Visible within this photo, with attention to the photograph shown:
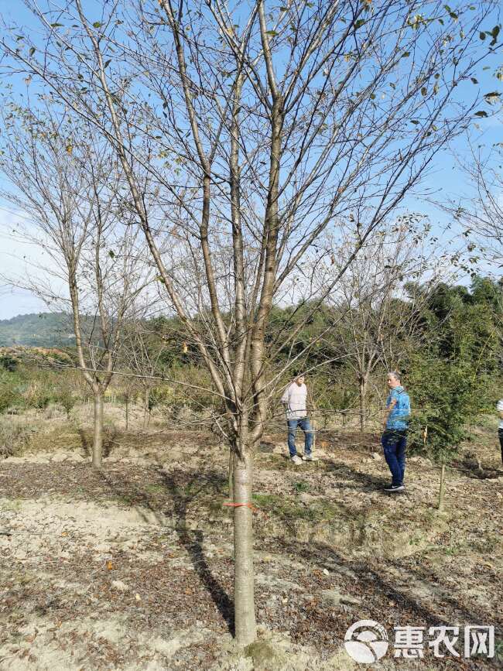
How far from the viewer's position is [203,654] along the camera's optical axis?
2.97 meters

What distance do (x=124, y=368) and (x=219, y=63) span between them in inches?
312

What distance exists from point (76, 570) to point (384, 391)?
6.50 metres

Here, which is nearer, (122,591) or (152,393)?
(122,591)

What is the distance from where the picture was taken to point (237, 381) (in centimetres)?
302

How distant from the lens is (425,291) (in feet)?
32.2

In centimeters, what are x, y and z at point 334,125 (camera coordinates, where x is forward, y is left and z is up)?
(292, -52, 131)

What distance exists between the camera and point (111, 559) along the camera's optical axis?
4.38m

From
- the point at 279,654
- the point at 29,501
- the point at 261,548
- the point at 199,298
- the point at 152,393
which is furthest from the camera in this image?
the point at 152,393

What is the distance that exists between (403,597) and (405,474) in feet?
12.4

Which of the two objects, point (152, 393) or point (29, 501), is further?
point (152, 393)

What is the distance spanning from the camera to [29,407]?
13719 millimetres

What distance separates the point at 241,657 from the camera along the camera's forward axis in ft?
9.61

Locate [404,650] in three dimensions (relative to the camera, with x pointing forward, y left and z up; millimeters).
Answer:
(3061, -1002, -2064)

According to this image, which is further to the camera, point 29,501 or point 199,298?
point 29,501

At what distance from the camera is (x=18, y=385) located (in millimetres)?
16328

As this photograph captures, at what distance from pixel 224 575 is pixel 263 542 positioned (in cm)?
93

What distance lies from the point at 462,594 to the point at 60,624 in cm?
313

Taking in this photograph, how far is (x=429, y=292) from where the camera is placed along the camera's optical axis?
9.83 m

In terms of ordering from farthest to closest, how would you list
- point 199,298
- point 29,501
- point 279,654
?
point 29,501 > point 199,298 > point 279,654

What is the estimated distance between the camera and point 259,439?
3109mm

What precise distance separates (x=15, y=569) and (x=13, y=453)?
5349 millimetres

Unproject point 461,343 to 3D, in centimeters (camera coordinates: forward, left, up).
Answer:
(645, -290, -11)
